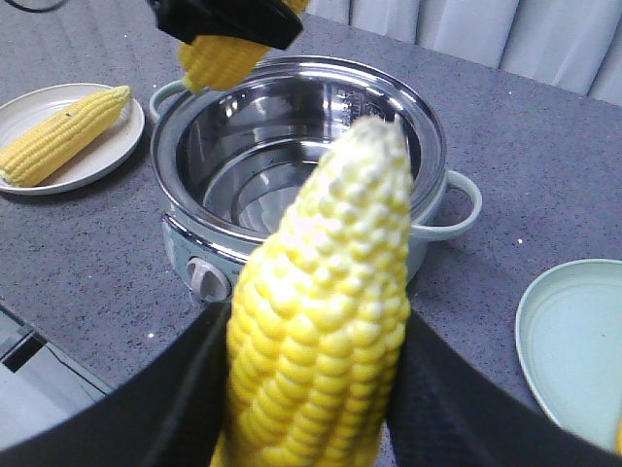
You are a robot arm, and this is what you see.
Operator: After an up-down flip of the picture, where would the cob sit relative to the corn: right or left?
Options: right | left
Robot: right
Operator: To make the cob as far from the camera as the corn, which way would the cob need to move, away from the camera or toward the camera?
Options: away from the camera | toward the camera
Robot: away from the camera
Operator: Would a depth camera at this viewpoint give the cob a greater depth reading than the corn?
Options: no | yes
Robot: no
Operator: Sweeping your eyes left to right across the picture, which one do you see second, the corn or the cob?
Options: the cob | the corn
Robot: the cob
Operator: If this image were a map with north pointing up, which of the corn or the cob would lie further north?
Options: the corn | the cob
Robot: the cob
